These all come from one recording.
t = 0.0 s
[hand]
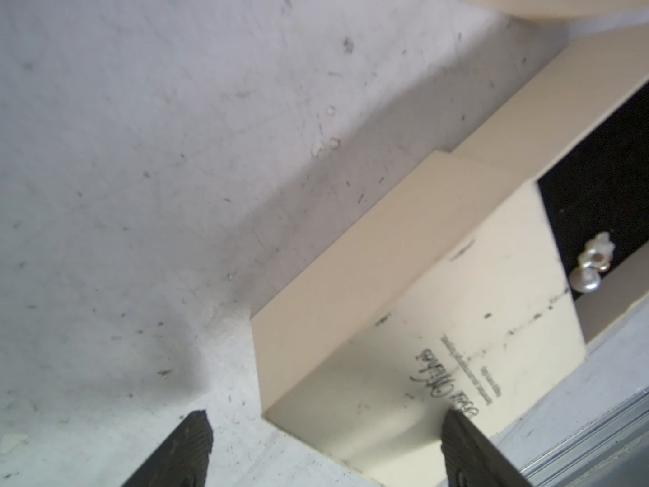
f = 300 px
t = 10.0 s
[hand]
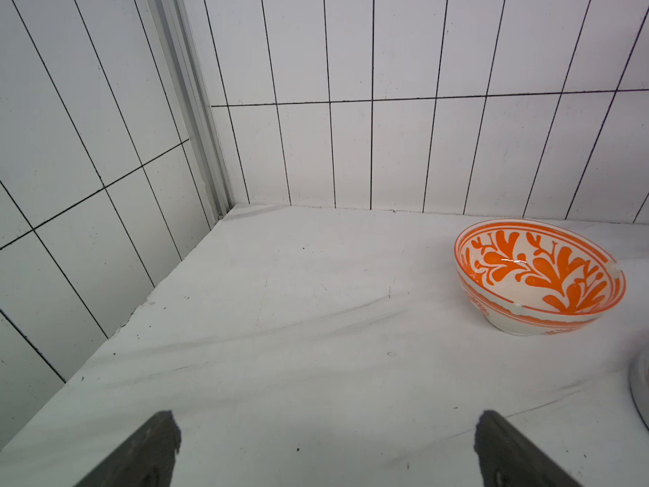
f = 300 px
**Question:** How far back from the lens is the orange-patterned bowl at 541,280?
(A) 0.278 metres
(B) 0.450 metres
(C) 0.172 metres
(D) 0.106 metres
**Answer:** A

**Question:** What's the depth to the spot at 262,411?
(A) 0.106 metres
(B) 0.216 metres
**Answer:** B

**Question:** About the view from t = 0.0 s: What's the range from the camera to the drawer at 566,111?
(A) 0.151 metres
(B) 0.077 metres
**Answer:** B

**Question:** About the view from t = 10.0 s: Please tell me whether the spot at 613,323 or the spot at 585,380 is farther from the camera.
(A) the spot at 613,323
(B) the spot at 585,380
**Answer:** A

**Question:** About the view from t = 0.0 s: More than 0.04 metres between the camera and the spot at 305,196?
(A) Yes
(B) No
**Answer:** A

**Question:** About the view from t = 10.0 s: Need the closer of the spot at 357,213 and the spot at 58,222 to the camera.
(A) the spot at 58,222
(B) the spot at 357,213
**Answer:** A

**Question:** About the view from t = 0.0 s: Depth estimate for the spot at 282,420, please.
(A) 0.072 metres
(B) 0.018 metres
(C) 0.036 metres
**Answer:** A

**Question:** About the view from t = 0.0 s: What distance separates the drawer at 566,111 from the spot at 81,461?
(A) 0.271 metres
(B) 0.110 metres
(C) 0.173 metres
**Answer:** C

